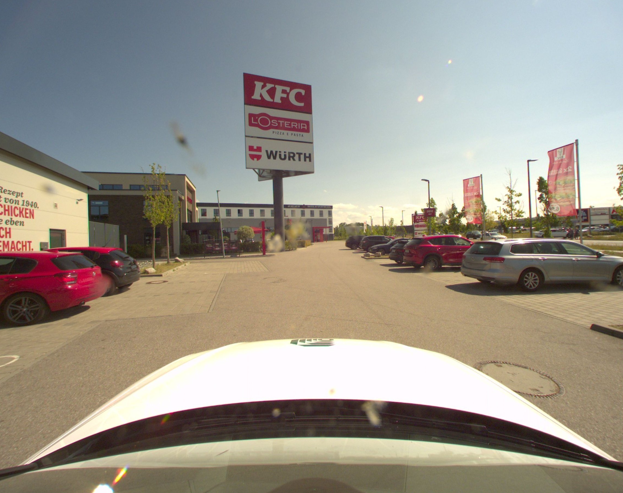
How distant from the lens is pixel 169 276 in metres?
12.4

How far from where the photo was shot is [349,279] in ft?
33.3

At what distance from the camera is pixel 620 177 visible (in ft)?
37.5

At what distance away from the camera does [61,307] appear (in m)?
5.35

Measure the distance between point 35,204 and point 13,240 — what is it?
2134 mm

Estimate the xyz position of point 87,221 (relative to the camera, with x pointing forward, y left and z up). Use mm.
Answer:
(16997, 14552, 1594)

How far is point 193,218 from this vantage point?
128ft

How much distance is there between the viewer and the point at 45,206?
522 inches

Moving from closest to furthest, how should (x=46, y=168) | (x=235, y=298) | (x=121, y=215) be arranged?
(x=235, y=298) → (x=46, y=168) → (x=121, y=215)

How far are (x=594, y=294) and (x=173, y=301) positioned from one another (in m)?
10.8

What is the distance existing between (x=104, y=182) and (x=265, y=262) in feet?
79.5

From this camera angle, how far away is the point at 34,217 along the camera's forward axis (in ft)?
41.3

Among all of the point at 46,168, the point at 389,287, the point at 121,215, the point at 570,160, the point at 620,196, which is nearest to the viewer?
the point at 389,287

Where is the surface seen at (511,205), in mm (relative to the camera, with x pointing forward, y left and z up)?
(18092, -13522, 2737)

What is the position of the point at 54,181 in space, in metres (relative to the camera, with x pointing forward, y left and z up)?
(13.89, 13.76, 3.43)

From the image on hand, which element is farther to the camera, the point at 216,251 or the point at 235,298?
the point at 216,251

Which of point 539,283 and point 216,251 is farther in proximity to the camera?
point 216,251

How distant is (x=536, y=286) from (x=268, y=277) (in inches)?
352

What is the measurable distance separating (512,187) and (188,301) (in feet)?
68.5

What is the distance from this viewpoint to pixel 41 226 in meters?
13.0

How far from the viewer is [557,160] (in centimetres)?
1547

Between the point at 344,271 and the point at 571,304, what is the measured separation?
25.9ft

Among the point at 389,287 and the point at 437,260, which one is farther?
the point at 437,260
